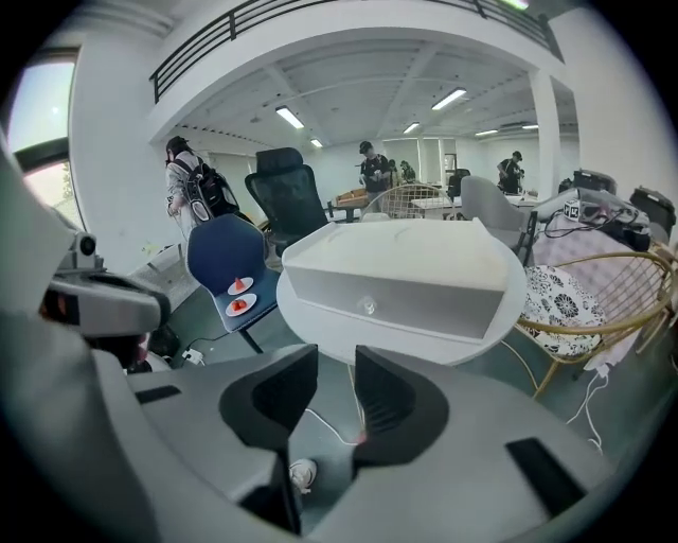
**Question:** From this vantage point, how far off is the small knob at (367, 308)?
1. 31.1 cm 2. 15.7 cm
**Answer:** 2

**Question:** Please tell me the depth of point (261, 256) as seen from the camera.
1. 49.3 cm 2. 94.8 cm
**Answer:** 2

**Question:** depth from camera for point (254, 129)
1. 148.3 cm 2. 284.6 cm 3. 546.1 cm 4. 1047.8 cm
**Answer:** 2

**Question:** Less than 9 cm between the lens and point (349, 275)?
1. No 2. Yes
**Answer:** 1

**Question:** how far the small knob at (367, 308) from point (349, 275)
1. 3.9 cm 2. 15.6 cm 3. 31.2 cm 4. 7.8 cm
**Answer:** 1

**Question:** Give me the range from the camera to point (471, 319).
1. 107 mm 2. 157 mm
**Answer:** 1

